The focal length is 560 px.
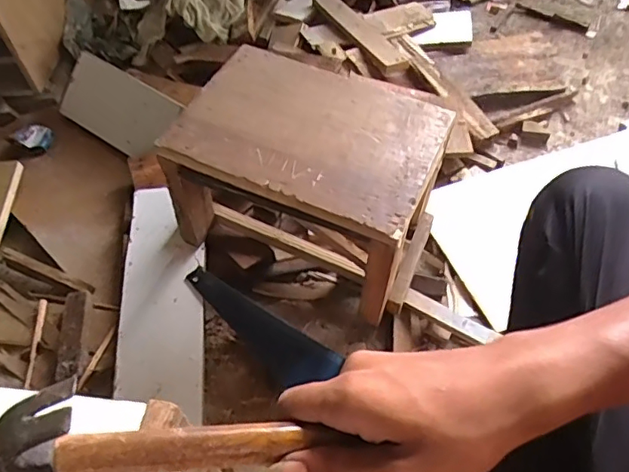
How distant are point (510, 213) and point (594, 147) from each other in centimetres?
19.8

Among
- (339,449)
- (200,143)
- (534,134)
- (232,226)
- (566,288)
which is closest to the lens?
(339,449)

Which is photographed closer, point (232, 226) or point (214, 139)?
point (214, 139)

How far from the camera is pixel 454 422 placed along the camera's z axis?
0.262m

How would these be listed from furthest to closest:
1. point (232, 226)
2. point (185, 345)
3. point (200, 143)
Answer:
point (232, 226)
point (185, 345)
point (200, 143)

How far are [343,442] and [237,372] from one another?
51.5 centimetres

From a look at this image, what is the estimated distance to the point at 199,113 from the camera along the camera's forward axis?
71.8 cm

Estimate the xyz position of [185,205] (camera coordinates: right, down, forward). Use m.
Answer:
(-0.178, -0.042, 0.767)

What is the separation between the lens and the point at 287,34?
1.206m

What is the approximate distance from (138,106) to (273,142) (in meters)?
0.461

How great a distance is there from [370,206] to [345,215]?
0.032 m

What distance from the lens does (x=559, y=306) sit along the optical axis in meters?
0.528

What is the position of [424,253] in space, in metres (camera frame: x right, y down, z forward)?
(0.173, 0.028, 0.871)

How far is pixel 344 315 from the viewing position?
32.30 inches

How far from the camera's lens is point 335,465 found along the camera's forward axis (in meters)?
0.275

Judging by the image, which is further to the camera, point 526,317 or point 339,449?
point 526,317

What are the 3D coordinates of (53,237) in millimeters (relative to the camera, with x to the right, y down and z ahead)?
(-438, 2, 935)

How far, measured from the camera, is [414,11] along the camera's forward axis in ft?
4.037

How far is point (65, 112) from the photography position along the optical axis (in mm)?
1117

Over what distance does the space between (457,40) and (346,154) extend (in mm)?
654

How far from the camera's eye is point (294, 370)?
76.6 cm

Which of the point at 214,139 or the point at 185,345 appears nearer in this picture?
the point at 214,139

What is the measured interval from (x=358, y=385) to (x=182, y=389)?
0.520 m
